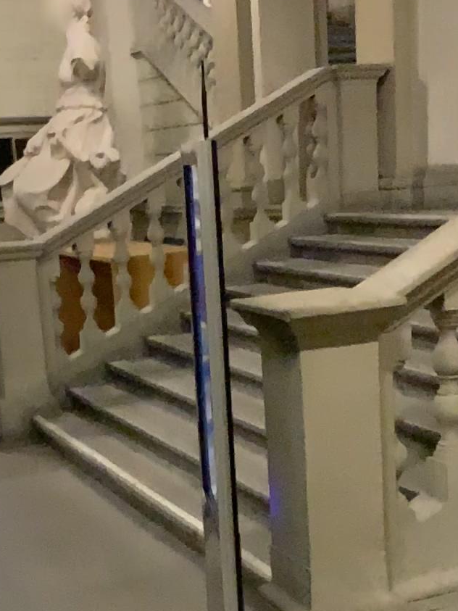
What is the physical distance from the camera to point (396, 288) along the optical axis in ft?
12.7

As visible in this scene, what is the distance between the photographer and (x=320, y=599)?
3.82 metres

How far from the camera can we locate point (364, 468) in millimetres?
3833

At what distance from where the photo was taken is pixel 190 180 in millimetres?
3856

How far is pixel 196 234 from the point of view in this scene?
3.90 m

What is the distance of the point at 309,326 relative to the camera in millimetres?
3800
